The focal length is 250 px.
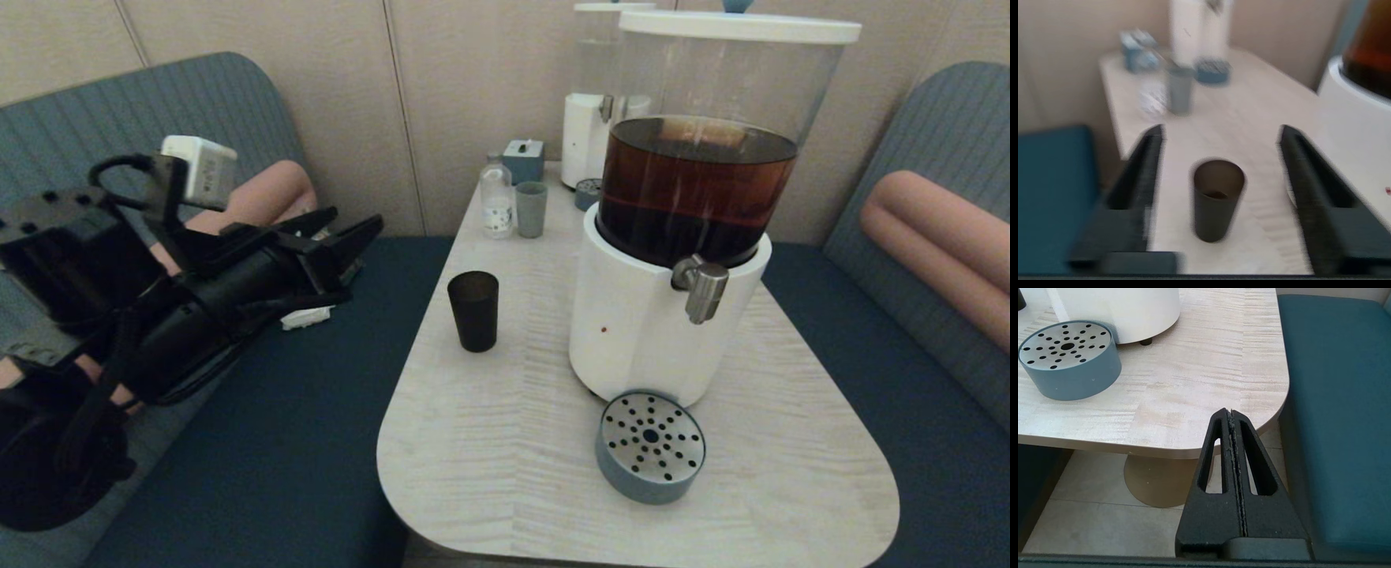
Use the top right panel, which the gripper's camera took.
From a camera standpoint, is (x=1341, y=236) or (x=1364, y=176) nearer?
(x=1341, y=236)

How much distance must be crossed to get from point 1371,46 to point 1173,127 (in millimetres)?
445

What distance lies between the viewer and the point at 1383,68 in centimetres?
28.5

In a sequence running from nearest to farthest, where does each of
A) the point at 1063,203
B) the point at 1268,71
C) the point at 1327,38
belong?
the point at 1063,203 < the point at 1268,71 < the point at 1327,38

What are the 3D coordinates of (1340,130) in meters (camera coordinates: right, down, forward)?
(0.173, -0.012, 0.325)

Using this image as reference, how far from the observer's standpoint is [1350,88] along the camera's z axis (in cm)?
30.9

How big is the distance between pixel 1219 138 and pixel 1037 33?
80.9cm

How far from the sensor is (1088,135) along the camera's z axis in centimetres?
110.4

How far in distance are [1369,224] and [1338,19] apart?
5.714 ft

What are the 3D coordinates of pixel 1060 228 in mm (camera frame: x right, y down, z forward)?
(-417, 257, 711)

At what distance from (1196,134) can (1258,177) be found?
0.622 ft

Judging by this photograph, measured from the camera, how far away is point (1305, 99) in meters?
0.833

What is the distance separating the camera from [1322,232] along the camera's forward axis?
0.080 metres

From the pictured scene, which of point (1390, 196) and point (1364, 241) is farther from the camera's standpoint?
point (1390, 196)

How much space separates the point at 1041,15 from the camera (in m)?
0.887

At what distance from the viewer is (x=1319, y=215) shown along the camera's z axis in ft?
0.273

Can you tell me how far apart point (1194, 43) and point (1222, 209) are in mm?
700

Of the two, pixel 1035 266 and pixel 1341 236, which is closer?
pixel 1341 236

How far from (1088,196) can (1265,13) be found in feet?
3.705

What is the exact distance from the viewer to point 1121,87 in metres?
0.805

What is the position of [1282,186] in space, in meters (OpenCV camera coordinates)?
(0.152, 0.092, 0.500)

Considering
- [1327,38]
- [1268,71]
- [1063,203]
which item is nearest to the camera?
[1063,203]

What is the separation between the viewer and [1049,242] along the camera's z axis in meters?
0.675
